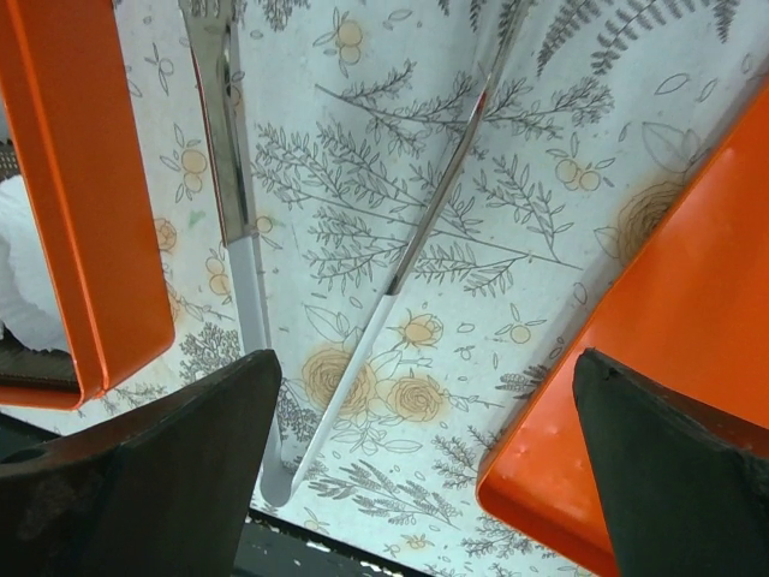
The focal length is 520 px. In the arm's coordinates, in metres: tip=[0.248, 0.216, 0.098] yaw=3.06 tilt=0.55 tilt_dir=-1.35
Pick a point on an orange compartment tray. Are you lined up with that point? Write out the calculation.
Orange compartment tray: at (763, 311)
Where the gripper would land: (463, 264)
Gap right in the image ~ 0.129 m
Gap up in the image ~ -0.015 m
Image right, in the arm's axes = (cos(yaw), sin(yaw)) = (cos(3.06), sin(3.06)) = (-0.997, 0.082)
Image up, in the arm's axes = (-sin(yaw), cos(yaw)) = (-0.082, -0.997)
Move = gap right * image right + gap up * image up = 0.129 * (-0.997, 0.082) + (-0.015) * (-0.082, -0.997) = (-0.127, 0.026) m
Target = tip + move = (0.248, 0.216) + (-0.127, 0.026) = (0.121, 0.242) m
Distance to move = sqrt((-0.127)**2 + 0.026**2) = 0.130 m
Lined up (within 0.02 m)? 0.130 >= 0.02, so no
